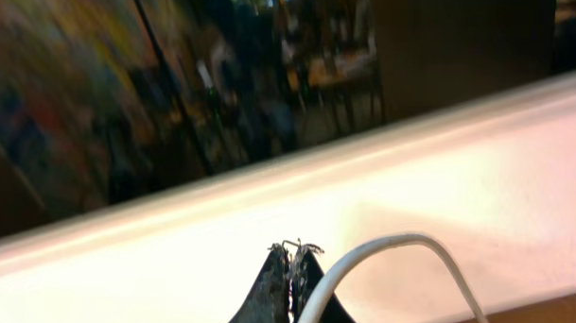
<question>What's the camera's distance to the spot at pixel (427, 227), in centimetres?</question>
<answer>Somewhere near 46.1 centimetres.</answer>
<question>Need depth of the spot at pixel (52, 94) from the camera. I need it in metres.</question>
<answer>Around 0.598 metres.</answer>
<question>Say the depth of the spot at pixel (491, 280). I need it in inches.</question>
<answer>It's 20.4 inches away.</answer>
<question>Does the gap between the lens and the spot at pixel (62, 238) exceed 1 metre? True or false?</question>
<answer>False.</answer>
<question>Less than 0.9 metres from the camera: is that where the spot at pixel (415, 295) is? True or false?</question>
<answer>True.</answer>
